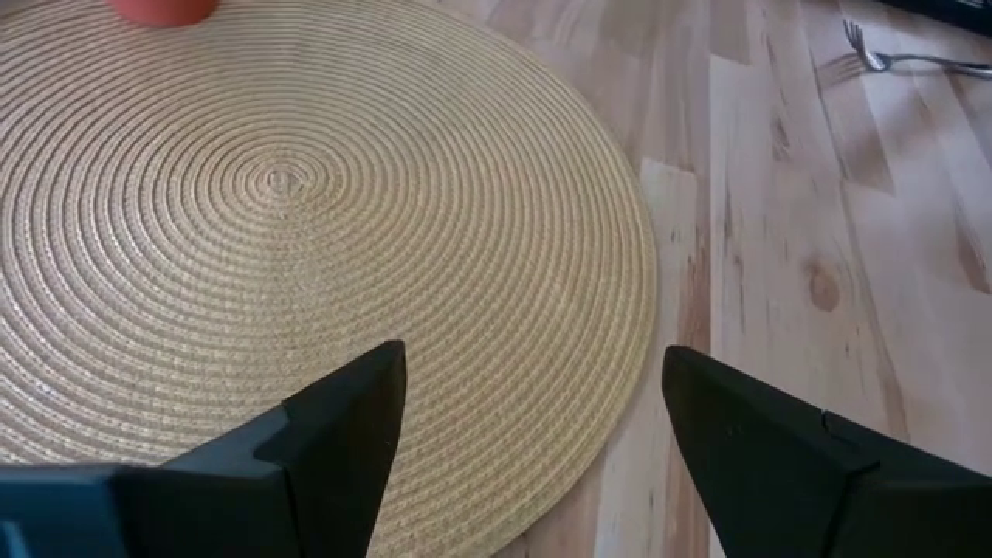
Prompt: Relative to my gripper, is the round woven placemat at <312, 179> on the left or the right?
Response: For the round woven placemat at <312, 179>, it's left.

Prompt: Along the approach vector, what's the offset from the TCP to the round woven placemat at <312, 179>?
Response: 15 centimeters in the pointing direction.

